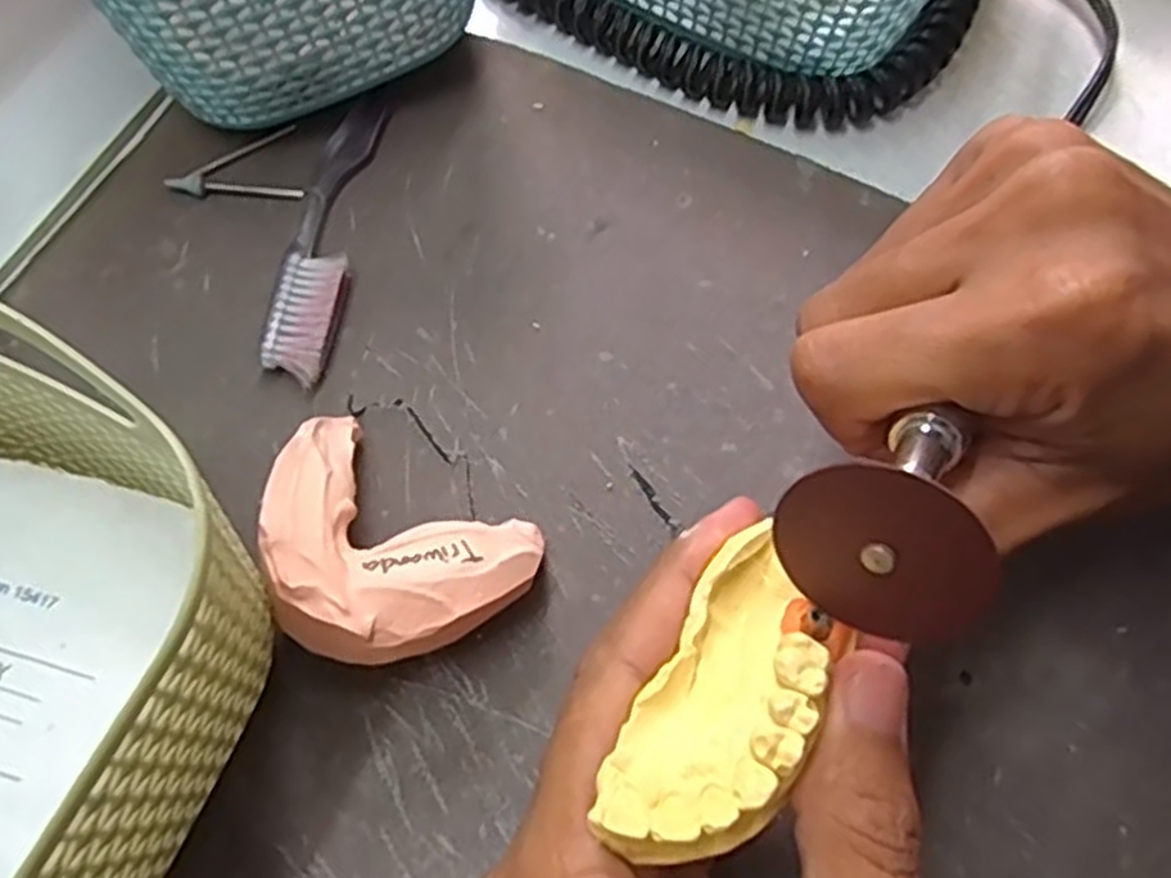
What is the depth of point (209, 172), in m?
0.27
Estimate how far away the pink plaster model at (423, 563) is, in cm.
21.1
